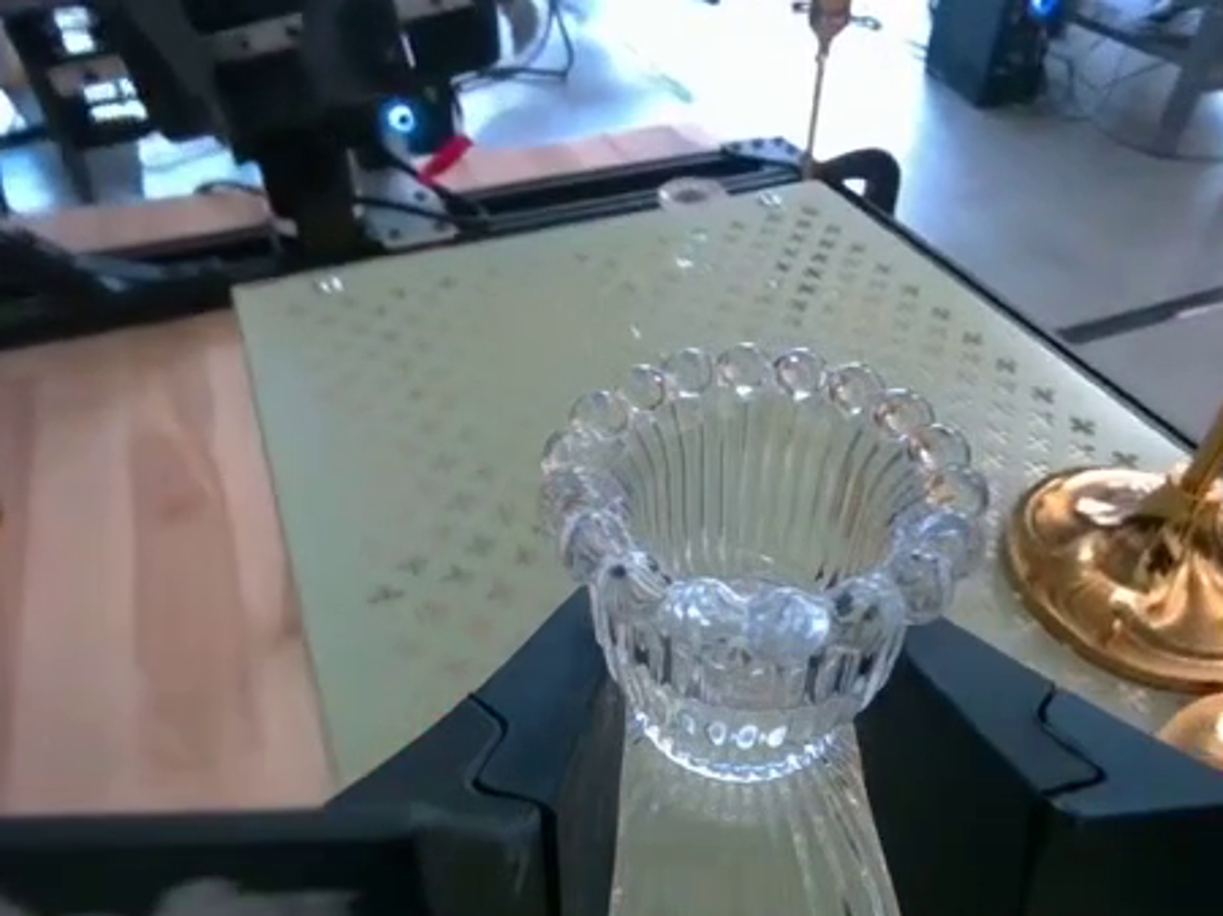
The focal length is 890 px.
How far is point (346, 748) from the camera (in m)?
0.171
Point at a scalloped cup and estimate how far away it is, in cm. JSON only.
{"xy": [765, 485], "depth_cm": 11.0}
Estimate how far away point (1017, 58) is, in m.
3.051
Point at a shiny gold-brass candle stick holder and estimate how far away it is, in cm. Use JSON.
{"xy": [1156, 580], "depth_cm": 19.3}
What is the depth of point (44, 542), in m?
0.420
